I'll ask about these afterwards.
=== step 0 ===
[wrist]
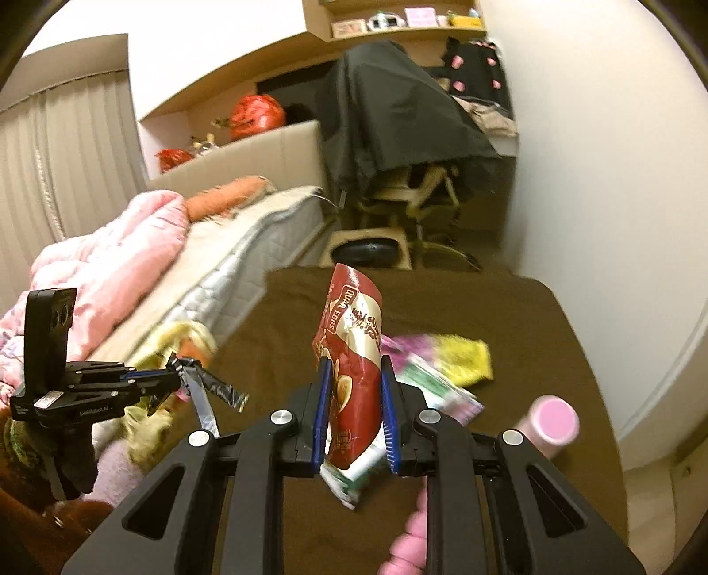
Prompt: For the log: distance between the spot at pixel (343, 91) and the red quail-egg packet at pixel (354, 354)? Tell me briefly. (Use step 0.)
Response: Roughly 1097mm.

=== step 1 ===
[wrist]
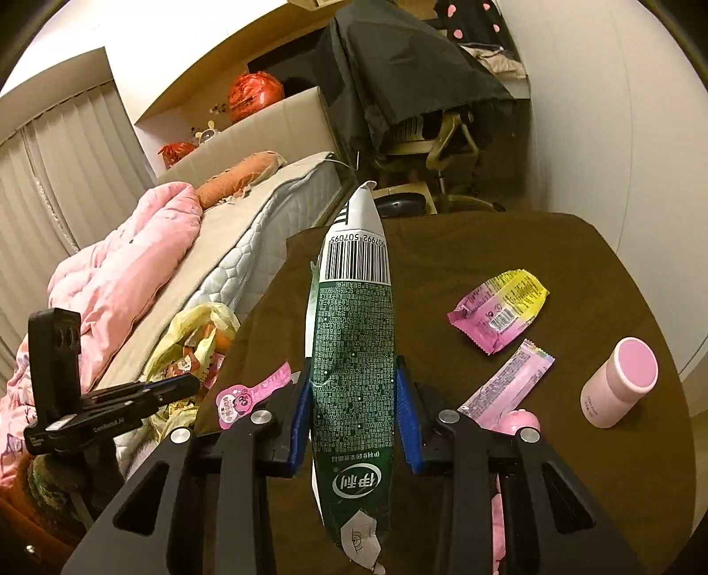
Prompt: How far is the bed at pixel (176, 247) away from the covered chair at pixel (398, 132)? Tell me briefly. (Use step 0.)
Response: Best guess: 845mm.

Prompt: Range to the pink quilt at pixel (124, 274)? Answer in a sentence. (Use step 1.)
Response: It's roughly 468mm from the lens.

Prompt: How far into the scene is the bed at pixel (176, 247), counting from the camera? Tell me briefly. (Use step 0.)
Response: Around 773mm.

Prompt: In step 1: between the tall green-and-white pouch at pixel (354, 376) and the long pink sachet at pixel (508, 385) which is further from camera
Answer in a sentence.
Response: That's the long pink sachet.

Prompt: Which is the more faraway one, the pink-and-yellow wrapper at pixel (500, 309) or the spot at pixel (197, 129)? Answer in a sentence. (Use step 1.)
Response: The spot at pixel (197, 129) is further away.

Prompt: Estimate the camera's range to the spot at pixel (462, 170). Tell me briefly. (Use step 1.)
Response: Looks like 1149mm.

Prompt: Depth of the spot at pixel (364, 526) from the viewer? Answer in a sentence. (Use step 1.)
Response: The camera is 85mm from the spot at pixel (364, 526).

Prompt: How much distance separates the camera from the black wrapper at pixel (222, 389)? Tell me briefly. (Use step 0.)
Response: 198mm, roughly.

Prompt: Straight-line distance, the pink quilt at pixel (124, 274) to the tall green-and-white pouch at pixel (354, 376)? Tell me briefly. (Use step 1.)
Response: About 658mm.

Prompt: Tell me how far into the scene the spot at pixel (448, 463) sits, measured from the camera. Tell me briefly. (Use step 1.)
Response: Around 61mm.

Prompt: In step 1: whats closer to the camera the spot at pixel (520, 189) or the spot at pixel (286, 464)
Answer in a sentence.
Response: The spot at pixel (286, 464) is nearer the lens.

